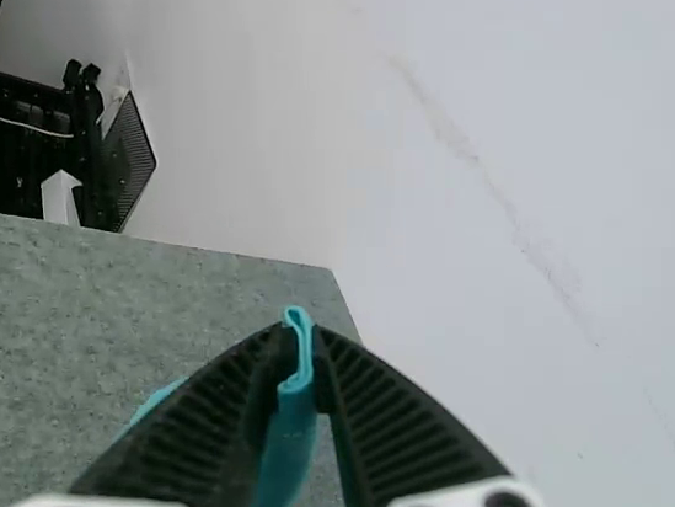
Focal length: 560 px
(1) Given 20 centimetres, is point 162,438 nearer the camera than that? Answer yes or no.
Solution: yes
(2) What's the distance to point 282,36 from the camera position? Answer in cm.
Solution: 83 centimetres
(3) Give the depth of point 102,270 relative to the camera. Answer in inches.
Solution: 20 inches
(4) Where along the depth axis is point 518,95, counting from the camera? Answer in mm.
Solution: 511 millimetres
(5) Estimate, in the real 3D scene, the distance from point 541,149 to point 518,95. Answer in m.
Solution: 0.06 metres
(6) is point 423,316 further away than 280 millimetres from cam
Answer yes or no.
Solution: yes
